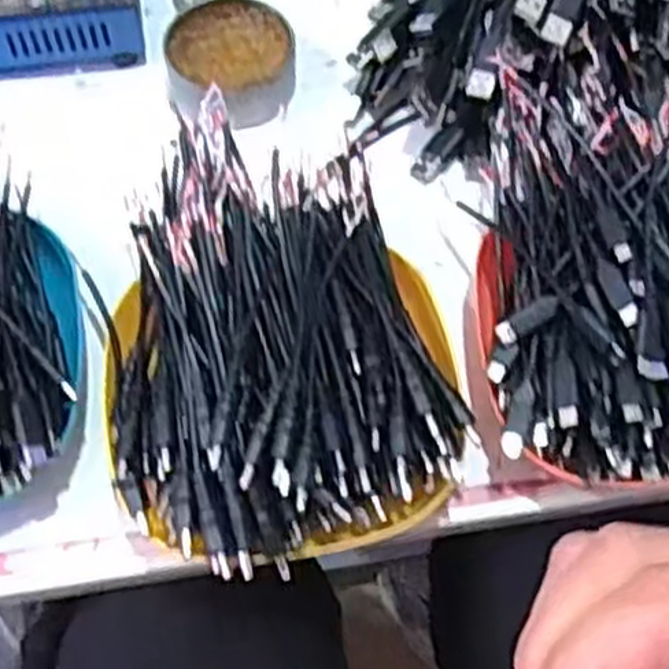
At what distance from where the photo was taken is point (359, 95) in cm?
51.0

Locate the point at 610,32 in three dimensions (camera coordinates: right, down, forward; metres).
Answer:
(0.127, -0.139, 0.458)

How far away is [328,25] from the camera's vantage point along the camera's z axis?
0.542 metres

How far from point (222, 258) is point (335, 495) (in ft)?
0.351

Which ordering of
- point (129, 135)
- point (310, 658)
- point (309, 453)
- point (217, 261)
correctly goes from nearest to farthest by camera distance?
point (309, 453), point (217, 261), point (310, 658), point (129, 135)

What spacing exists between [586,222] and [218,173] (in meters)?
0.153

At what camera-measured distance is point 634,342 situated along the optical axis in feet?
1.236

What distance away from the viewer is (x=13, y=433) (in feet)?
1.263

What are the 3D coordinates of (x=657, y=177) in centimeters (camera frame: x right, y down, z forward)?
(13.3, -6.5, 41.1)

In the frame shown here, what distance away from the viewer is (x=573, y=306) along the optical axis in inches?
15.43

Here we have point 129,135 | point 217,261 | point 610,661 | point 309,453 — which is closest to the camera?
point 610,661

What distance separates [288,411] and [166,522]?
0.060m

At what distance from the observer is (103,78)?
0.519 m

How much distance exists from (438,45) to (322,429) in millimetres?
217

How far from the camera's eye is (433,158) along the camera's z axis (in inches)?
19.30

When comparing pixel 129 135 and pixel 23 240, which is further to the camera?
pixel 129 135

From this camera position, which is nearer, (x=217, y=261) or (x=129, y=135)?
(x=217, y=261)

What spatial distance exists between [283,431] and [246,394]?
2.7 centimetres

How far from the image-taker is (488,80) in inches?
18.43

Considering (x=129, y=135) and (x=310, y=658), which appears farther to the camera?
(x=129, y=135)

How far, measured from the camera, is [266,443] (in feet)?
1.205

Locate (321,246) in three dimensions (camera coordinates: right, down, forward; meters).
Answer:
(-0.005, -0.036, 0.418)

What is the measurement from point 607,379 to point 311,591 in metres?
0.176
